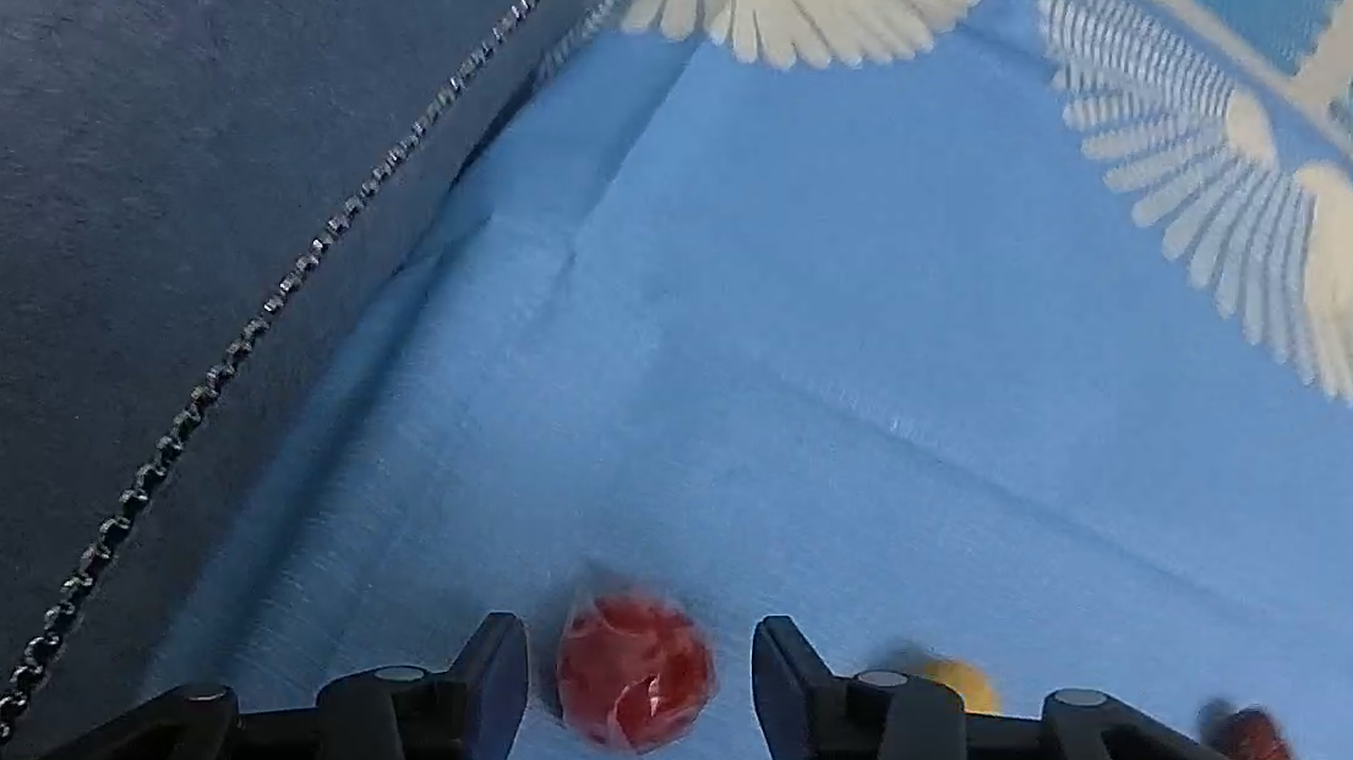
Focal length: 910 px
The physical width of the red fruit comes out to 1.3 inches.
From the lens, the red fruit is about 6.8 inches away.
